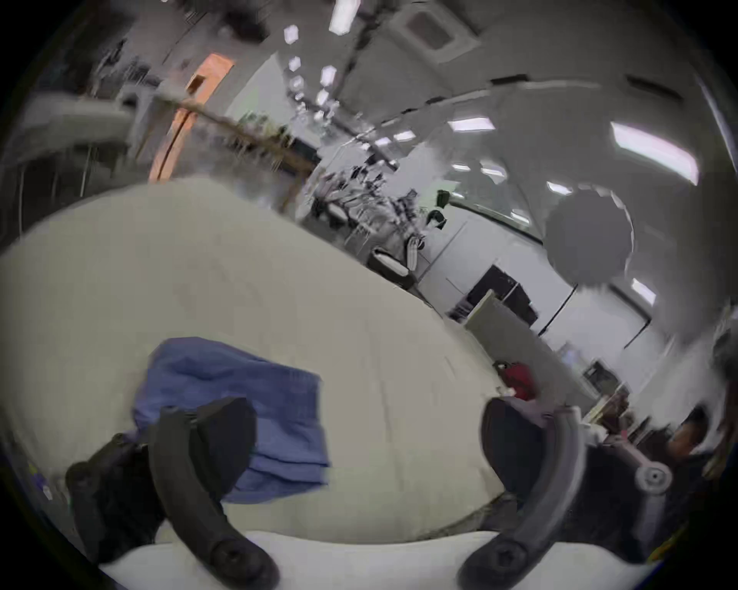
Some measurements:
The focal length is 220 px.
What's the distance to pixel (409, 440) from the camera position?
Approx. 1.1 feet.

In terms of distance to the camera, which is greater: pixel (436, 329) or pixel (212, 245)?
Pixel (436, 329).

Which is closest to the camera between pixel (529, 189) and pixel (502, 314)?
Pixel (502, 314).

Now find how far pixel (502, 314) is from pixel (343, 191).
Approx. 10.7 feet.

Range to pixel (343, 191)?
Approx. 11.7 feet.

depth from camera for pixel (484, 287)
Approx. 14.9 feet.

